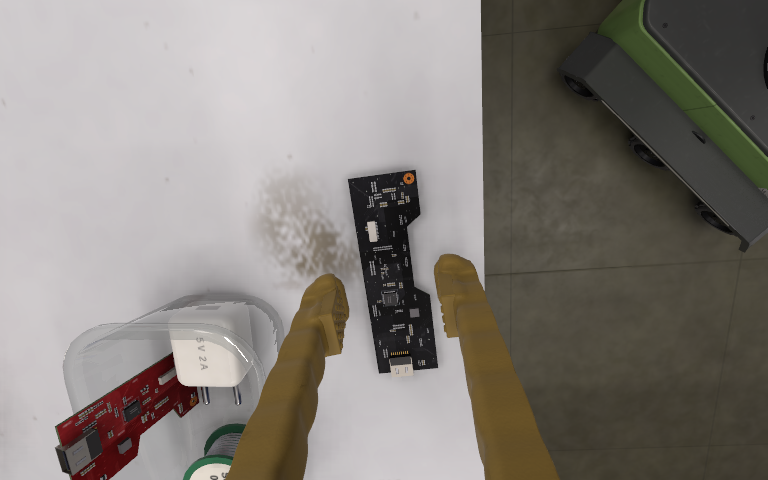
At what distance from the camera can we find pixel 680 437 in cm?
108.6

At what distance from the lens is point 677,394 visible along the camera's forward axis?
1.051m

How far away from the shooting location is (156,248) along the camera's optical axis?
0.205 meters

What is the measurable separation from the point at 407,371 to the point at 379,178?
114 mm

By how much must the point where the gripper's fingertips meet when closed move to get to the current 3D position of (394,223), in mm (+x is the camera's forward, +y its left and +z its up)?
(21, -2, 33)

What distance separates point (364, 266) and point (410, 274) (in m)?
0.026

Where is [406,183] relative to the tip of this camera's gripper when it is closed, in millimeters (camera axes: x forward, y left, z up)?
(15, -9, 54)

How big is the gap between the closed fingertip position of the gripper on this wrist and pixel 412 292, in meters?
0.033

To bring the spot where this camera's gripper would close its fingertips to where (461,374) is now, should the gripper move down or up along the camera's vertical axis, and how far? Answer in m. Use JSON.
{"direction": "down", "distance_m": 0.058}

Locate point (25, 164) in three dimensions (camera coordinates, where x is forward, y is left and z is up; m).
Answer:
(0.196, 0.198, 0.042)

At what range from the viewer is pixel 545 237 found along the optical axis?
95.2cm

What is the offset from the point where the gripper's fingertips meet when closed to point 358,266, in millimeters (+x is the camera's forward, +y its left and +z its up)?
(31, 18, 9)

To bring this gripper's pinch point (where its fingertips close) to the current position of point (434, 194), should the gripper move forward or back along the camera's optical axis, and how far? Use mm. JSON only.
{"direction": "forward", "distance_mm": 19}

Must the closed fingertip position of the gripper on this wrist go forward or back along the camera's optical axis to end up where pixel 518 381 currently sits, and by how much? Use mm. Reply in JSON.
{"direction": "back", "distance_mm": 88}

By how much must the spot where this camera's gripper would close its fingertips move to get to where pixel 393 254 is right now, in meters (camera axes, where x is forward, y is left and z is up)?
(0.025, -0.002, 0.016)

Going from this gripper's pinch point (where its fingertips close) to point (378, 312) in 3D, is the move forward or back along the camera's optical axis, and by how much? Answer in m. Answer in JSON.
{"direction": "forward", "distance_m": 0.034}

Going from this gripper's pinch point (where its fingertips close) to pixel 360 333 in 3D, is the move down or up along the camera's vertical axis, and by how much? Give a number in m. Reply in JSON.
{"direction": "down", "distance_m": 0.032}

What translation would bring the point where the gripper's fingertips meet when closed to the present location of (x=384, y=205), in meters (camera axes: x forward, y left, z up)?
(0.018, 0.003, 0.043)

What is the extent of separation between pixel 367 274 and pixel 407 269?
0.023 m

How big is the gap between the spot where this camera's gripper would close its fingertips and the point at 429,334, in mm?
53
